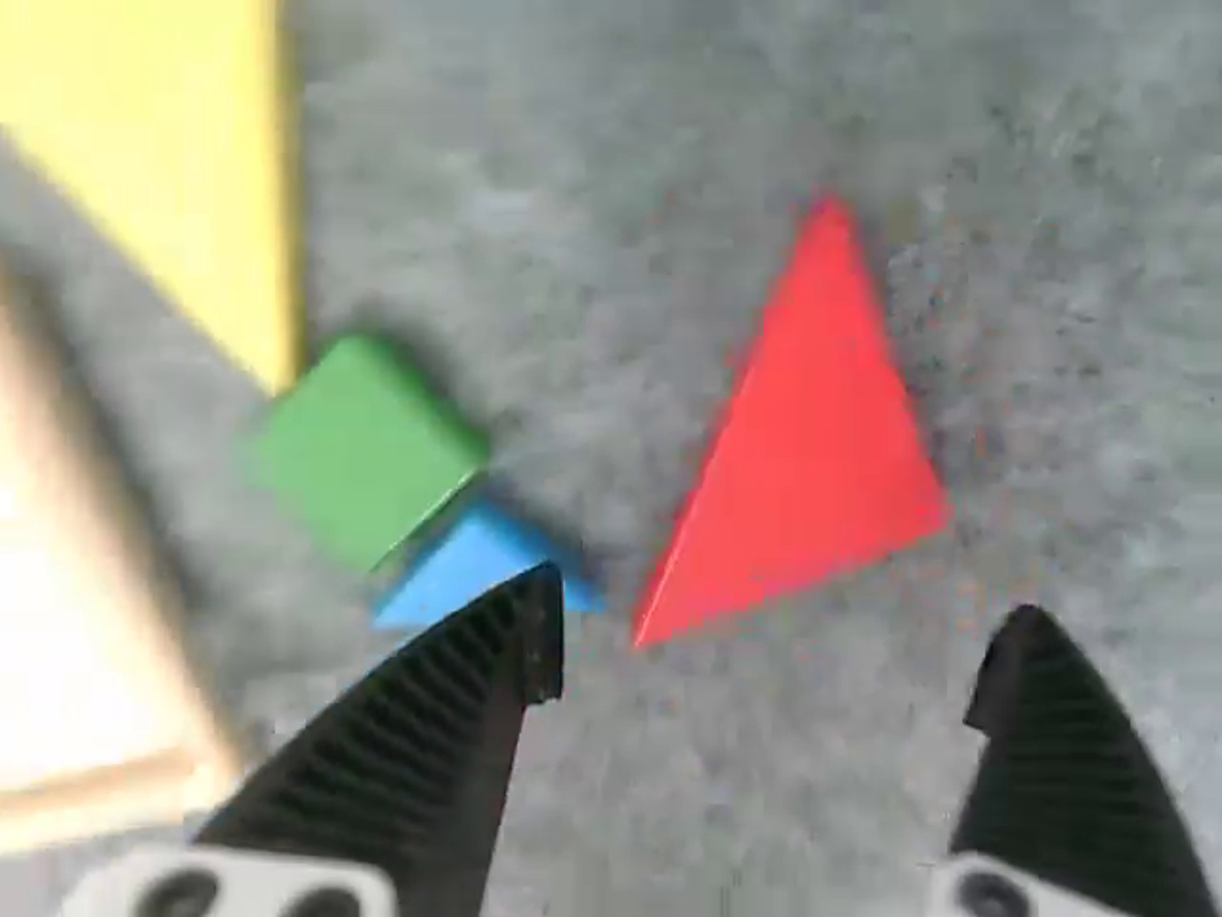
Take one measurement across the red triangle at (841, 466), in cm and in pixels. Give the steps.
Physical span ≈ 5.0 cm
Edge pixels: (721, 416), (946, 511)
Span in the image = sqrt((946 - 721)^2 + (511 - 416)^2) = 244 px
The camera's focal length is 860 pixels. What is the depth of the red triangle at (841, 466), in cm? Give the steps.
Depth = focal length * physical span / span in the image = 860 * 5.0 / 244 = 17.6 cm
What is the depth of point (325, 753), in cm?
8.9
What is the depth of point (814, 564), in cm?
17.9
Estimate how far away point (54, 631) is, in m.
0.191
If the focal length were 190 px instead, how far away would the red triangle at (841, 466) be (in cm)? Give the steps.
Depth = focal length * physical span / span in the image = 190 * 5.0 / 244 = 3.9 cm
